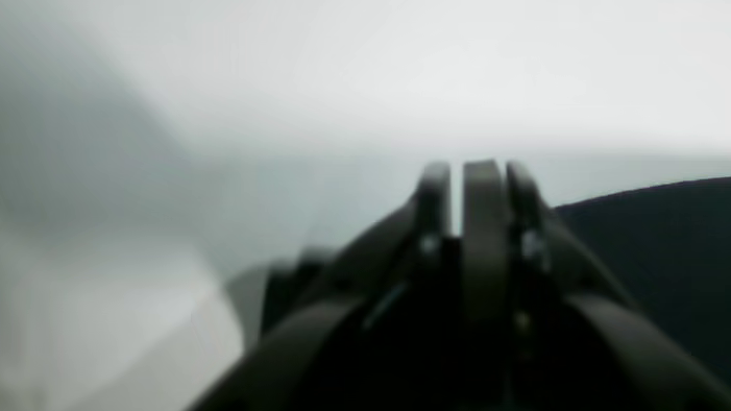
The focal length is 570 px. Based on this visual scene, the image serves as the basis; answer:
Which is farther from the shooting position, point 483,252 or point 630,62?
point 630,62

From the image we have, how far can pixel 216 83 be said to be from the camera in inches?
8.34

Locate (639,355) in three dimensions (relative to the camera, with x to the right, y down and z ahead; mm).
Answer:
(34, 19, 65)

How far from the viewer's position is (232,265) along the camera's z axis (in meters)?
0.210

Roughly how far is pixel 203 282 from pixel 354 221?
0.055m

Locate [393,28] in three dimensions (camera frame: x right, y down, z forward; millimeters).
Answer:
(12, -68, 221)

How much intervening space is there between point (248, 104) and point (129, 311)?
0.080m

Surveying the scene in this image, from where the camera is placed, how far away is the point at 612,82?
0.229 m

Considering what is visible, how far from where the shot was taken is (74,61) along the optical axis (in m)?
0.206

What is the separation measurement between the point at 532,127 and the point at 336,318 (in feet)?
0.551

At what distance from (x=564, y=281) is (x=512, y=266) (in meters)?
0.015

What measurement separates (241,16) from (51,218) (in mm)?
92

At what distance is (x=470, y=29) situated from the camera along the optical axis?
8.81 inches

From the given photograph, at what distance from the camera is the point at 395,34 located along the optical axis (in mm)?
221

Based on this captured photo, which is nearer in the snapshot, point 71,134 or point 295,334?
point 295,334

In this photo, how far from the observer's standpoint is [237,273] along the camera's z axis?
0.209m

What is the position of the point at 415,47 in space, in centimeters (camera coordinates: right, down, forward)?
(2.0, -6.2, 22.1)

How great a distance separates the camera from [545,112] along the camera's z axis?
225 mm

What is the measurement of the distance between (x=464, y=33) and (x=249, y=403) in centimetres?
18.9

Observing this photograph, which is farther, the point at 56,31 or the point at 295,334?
the point at 56,31

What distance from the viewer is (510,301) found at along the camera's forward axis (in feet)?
0.311
